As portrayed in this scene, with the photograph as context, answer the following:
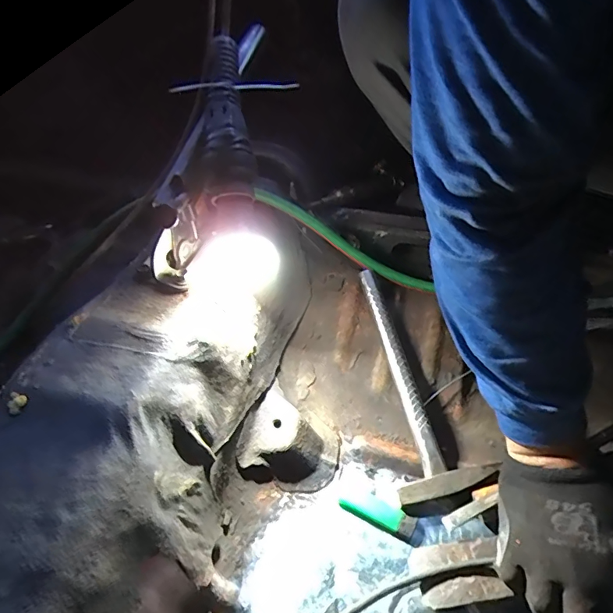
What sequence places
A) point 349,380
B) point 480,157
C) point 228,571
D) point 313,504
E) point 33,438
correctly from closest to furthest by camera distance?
point 480,157 → point 33,438 → point 228,571 → point 313,504 → point 349,380

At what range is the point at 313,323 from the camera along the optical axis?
0.573 metres

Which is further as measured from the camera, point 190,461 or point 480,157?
point 190,461

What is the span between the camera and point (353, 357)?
55.8 centimetres

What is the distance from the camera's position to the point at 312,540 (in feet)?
1.438

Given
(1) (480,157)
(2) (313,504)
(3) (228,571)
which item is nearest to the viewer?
(1) (480,157)

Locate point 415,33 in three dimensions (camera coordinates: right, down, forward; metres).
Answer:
(0.067, -0.168, 0.275)

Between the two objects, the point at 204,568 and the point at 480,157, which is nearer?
the point at 480,157

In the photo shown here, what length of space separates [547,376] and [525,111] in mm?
211

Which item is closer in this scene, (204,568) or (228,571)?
(204,568)

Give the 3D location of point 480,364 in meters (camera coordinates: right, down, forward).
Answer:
(0.151, 0.050, 0.387)

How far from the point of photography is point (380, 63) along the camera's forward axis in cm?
35.1

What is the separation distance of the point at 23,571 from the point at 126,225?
13.89 inches

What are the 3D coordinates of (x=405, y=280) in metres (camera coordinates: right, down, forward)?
(0.128, -0.034, 0.575)

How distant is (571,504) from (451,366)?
19.9 centimetres

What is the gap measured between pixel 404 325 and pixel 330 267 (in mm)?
138

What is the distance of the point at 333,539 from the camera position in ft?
1.442

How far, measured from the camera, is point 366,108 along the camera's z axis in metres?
0.789

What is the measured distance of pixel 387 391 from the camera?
0.539m

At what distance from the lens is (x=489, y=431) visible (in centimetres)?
51.6

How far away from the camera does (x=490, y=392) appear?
1.293 feet

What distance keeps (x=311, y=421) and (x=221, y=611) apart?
20.3cm

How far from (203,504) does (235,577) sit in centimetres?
8.3
